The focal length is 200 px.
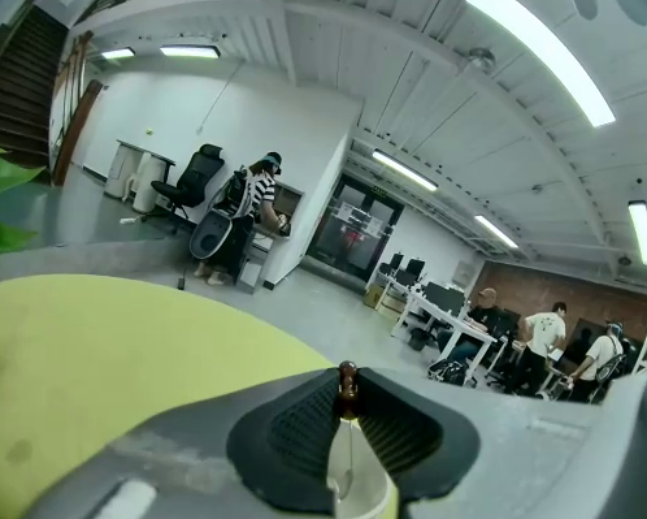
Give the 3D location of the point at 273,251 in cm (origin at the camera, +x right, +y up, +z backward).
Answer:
(-60.6, 9.6, -235.1)

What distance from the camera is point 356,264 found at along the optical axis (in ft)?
13.461

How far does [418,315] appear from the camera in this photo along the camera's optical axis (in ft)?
12.746

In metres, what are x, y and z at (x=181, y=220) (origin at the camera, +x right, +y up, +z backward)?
(-1.763, 0.490, -2.155)

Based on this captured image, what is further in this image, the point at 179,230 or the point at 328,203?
the point at 328,203

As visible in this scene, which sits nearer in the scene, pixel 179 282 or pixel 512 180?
pixel 179 282

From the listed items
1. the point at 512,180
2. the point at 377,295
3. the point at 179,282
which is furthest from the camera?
the point at 377,295

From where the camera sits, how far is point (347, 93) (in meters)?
2.144

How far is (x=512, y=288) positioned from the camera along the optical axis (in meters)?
3.128

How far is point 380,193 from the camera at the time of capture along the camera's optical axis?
156.59 inches

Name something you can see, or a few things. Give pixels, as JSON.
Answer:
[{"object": "thin spoon", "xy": [348, 394]}, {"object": "cup", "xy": [363, 509]}]

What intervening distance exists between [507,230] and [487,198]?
0.914 metres

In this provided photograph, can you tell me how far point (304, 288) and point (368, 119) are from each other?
9.037ft

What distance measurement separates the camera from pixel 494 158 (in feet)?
5.761

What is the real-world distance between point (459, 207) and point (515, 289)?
220.8 cm

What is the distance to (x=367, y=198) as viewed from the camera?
4005mm

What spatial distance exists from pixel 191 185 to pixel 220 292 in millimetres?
1325

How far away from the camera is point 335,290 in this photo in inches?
147.62
